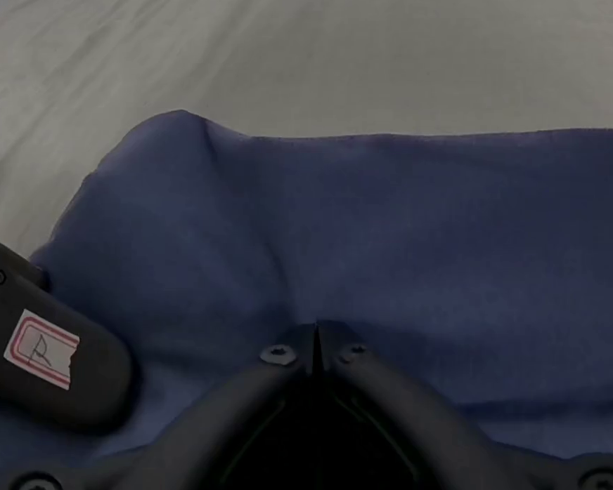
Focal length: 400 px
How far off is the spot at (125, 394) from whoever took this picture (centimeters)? around 12.4 centimeters
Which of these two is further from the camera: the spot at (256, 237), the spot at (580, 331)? the spot at (256, 237)
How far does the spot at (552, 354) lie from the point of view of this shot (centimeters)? around 10.2 centimeters
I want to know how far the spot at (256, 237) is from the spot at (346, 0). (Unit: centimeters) around 26.0 centimeters
